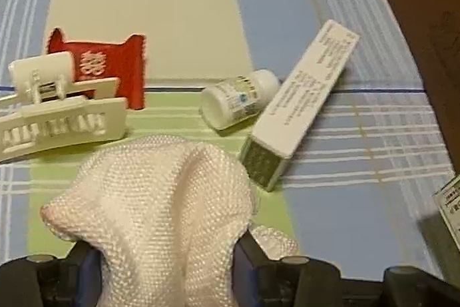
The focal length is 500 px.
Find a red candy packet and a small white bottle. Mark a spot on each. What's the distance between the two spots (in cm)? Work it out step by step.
Red candy packet: pixel (105, 66), depth ≈ 30.3 cm
Small white bottle: pixel (238, 99), depth ≈ 30.0 cm
Offset across the image ≈ 8.4 cm
Depth offset = 30.3 − 30.0 = 0.3 cm
Total distance = √(offset across the image² + depth offset²) = √(8.4² + 0.3²) = 8.4 cm
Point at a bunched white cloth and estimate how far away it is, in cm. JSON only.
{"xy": [163, 208], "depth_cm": 13.7}
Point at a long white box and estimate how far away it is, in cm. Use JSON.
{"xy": [299, 104], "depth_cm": 28.3}
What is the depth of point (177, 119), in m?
0.314
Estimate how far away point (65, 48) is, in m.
0.297
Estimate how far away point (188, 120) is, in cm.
31.4
